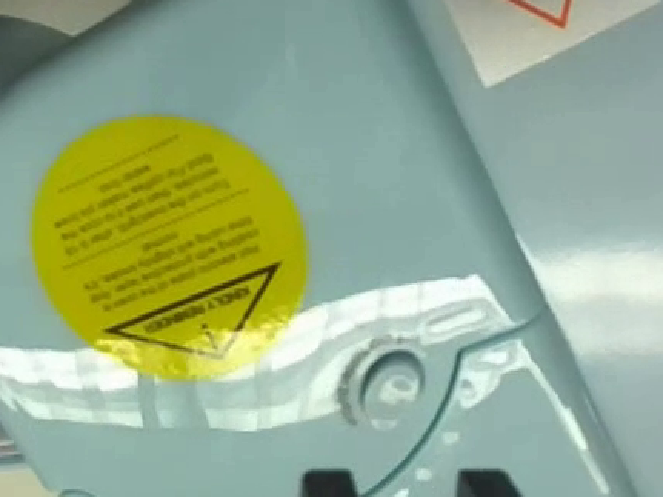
### How wide do my fingers need to spread to hold the yellow warning sticker?
2.5 inches

### How much distance lies between the yellow warning sticker seen at (171, 250) and the lid seen at (363, 208), point to point?
1.7 inches

### From the camera, how far is the yellow warning sticker?
10.0 inches

### Find the depth of the lid.
9.4 inches

